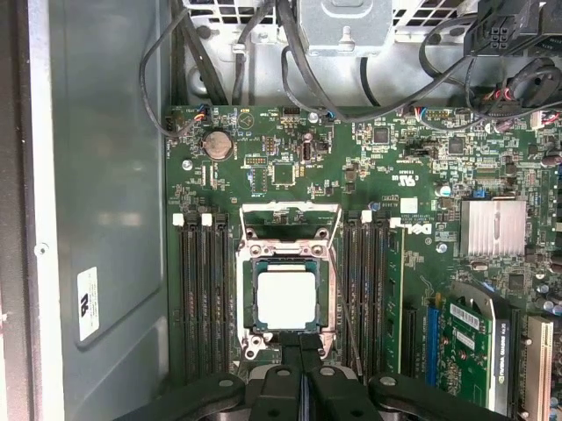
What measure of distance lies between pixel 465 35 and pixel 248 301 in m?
0.237

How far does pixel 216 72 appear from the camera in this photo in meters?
0.278

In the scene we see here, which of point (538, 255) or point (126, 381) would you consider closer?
point (126, 381)

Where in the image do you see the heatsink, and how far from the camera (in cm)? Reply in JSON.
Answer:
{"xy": [494, 226], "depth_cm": 26.3}

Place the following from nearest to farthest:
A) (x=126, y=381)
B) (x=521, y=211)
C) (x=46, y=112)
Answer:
(x=46, y=112)
(x=126, y=381)
(x=521, y=211)

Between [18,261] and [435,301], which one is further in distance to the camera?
[435,301]

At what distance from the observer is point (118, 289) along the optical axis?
0.622 feet

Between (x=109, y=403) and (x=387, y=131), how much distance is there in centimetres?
25.3

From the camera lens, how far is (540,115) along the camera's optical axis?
262 millimetres

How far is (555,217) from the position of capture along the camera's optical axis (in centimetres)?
27.3

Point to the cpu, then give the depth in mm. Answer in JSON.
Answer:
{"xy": [286, 298], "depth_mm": 264}

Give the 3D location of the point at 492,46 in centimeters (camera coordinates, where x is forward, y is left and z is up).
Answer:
(20.0, -12.3, 9.8)

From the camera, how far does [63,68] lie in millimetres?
137

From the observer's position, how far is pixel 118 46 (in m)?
0.186

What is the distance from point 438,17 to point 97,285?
288 mm

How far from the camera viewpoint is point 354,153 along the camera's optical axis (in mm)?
268

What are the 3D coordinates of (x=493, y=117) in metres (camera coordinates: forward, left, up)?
(0.247, -0.153, 0.070)

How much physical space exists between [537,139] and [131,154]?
299 mm

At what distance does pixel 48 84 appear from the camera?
0.115 meters
